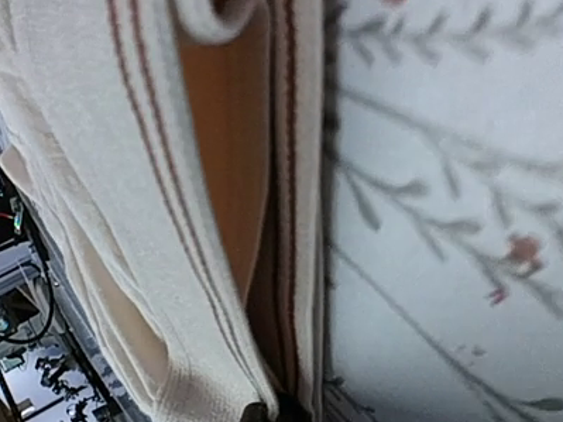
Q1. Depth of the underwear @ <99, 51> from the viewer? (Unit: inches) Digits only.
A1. 2.1

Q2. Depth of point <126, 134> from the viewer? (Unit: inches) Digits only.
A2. 2.4

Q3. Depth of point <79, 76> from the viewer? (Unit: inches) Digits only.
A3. 2.3

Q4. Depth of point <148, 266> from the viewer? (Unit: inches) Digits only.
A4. 3.2

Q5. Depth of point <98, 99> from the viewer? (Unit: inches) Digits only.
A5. 2.3

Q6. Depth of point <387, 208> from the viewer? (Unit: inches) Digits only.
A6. 2.1

